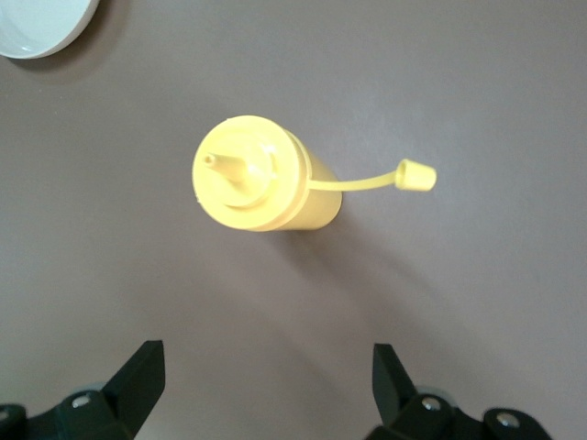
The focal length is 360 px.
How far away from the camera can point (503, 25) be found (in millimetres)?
303

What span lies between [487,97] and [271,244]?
0.236 meters

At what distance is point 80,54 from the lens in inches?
16.45

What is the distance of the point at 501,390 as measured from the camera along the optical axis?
301mm

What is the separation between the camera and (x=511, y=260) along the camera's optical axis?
11.80 inches

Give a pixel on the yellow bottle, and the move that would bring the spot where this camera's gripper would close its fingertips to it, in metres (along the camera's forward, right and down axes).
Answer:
(261, 179), offset (0.012, -0.006, -0.081)

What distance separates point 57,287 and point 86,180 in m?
0.135

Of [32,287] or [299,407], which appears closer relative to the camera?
[299,407]

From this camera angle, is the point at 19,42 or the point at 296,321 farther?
the point at 19,42

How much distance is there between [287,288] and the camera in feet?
1.150

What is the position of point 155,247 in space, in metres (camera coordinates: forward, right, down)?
(0.389, -0.154, 0.028)

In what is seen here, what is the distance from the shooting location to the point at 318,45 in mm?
344

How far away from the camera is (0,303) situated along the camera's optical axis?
0.446 metres

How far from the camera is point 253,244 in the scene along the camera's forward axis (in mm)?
360

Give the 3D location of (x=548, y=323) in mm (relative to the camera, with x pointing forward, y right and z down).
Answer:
(292, 211, 85)

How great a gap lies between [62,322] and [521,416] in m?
0.476

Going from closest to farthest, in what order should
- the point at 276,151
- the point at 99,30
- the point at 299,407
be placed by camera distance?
the point at 276,151, the point at 299,407, the point at 99,30

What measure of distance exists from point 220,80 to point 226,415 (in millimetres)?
350
